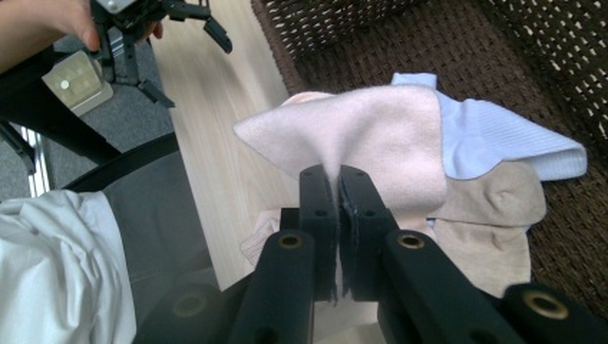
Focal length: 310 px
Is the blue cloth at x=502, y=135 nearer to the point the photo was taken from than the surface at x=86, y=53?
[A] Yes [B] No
[A]
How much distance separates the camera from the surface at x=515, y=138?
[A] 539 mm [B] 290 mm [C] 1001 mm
[B]
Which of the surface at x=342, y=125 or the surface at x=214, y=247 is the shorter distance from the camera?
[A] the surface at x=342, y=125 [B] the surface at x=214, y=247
[A]
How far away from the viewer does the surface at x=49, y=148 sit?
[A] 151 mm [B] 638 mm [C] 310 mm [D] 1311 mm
[D]
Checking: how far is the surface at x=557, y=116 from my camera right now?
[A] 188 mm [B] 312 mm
[B]
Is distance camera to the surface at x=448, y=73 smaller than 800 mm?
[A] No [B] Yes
[B]
